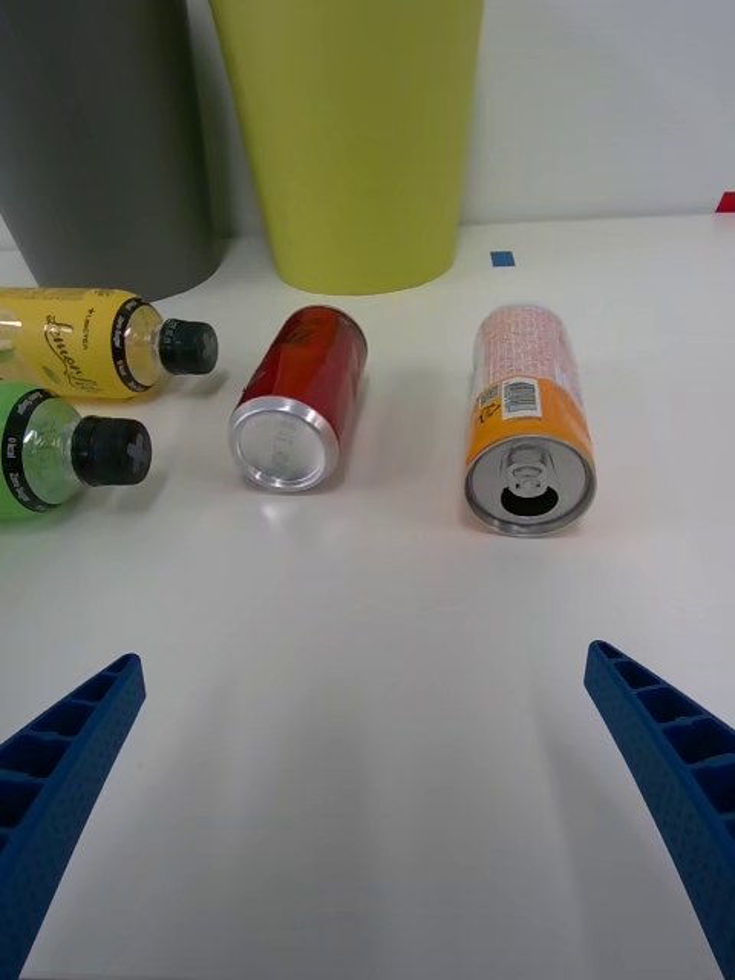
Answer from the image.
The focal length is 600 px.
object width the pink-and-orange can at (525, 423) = 47 mm.
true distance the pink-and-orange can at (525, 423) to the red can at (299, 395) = 96 mm.
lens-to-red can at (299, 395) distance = 259 mm.
